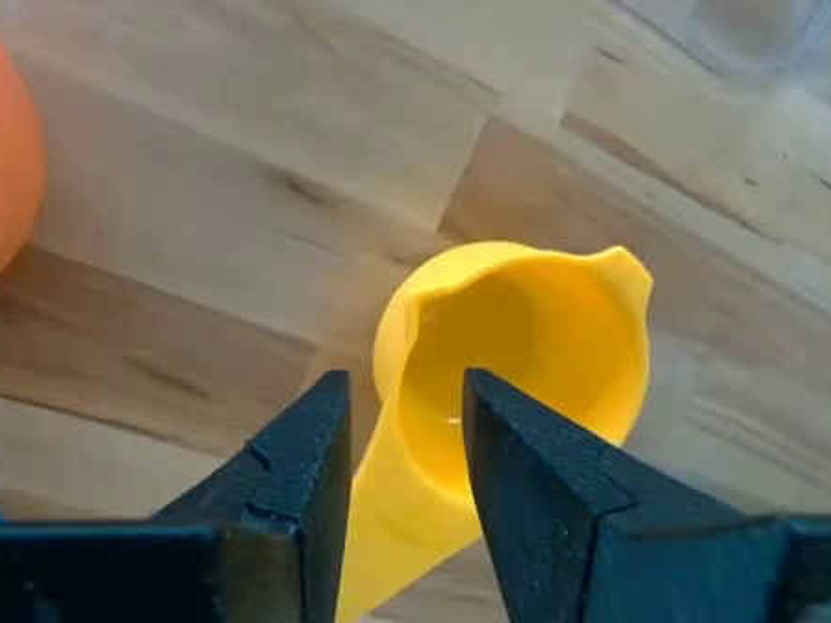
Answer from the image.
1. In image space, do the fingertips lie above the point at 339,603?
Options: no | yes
yes
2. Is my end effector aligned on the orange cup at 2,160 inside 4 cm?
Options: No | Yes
No
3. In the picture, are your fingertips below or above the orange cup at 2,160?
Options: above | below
below
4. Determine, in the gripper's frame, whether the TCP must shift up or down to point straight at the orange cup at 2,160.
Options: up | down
up
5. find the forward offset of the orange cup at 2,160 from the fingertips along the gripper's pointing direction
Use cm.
1.3 cm
